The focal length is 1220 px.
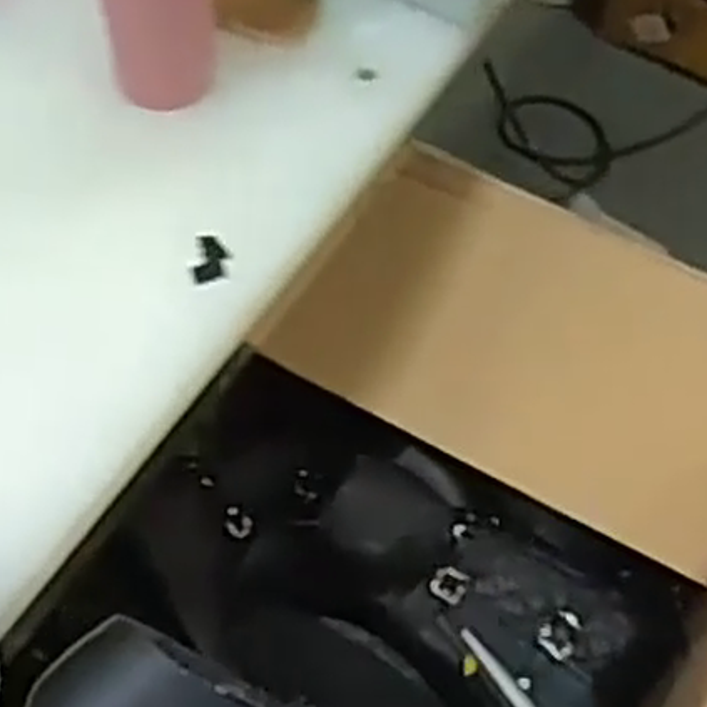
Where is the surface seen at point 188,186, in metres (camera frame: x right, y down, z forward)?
(-0.088, -0.088, 0.640)

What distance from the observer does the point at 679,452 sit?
0.767 m

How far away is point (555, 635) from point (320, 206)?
0.296m

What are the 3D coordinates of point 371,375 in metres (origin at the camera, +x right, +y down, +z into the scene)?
(0.011, 0.014, 0.780)

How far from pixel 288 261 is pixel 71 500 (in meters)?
0.163

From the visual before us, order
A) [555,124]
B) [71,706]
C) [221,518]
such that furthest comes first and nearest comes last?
[555,124]
[221,518]
[71,706]

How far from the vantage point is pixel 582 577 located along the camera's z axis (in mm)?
763

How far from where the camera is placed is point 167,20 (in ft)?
1.983

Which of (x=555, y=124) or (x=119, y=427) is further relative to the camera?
(x=555, y=124)

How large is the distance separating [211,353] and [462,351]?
23.9 centimetres

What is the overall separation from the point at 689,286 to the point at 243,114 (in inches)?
11.99

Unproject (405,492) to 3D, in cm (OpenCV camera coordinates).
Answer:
(3.1, 8.4, 73.9)

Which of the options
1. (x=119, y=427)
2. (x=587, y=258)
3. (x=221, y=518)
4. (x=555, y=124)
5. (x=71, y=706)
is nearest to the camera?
(x=71, y=706)

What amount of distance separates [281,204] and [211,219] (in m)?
0.037

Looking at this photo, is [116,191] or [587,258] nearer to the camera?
[116,191]

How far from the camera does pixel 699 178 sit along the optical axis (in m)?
1.632

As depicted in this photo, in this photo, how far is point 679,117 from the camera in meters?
1.666

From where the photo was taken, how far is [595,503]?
76.9 centimetres

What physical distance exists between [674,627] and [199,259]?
1.379 ft

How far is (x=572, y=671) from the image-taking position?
28.63 inches

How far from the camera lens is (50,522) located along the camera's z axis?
536 millimetres

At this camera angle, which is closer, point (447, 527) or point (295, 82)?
point (295, 82)

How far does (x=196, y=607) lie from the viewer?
0.657m
